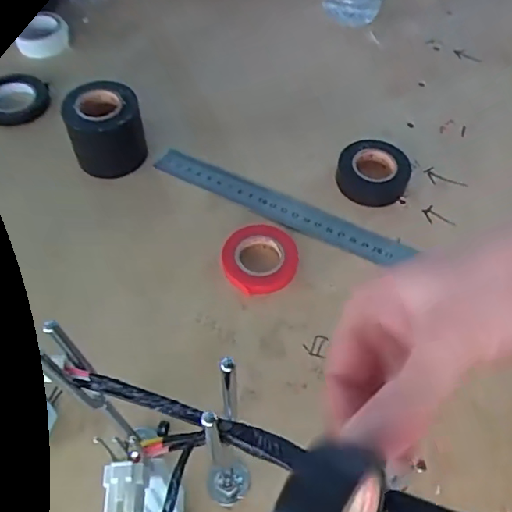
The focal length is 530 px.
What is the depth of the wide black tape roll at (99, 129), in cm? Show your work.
Edge pixels: (104, 80), (104, 178)
Real span ≈ 8.3 cm
Span in the image = 178 − 80 = 98 px
Distance = focal length × real span ÷ span in the image = 530 × 8.3 ÷ 98 = 44.9 cm
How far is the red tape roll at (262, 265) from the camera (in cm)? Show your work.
Edge pixels: (220, 259), (298, 259)
Real span ≈ 5.9 cm
Span in the image = 298 − 220 = 78 px
Distance = focal length × real span ÷ span in the image = 530 × 5.9 ÷ 78 = 40.1 cm
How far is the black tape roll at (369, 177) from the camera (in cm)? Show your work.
Edge pixels: (335, 173), (411, 173)
Real span ≈ 6.4 cm
Span in the image = 411 − 335 = 76 px
Distance = focal length × real span ÷ span in the image = 530 × 6.4 ÷ 76 = 44.6 cm
